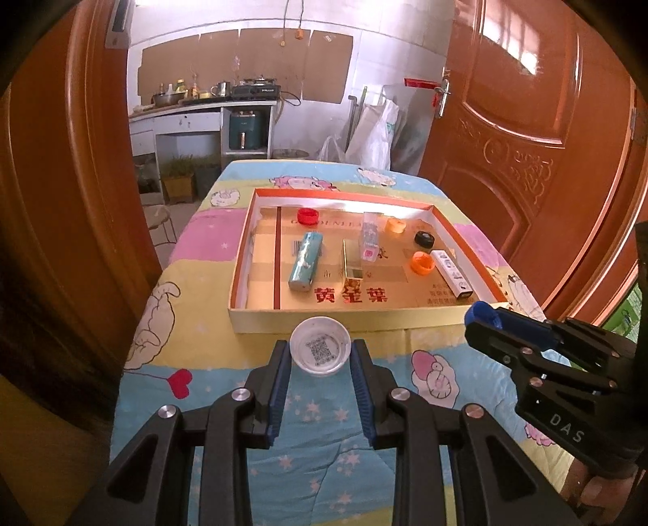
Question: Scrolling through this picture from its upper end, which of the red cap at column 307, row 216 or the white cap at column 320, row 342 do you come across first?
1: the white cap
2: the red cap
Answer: 2: the red cap

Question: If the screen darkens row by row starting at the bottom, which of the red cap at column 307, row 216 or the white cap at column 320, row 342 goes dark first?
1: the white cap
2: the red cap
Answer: 1: the white cap

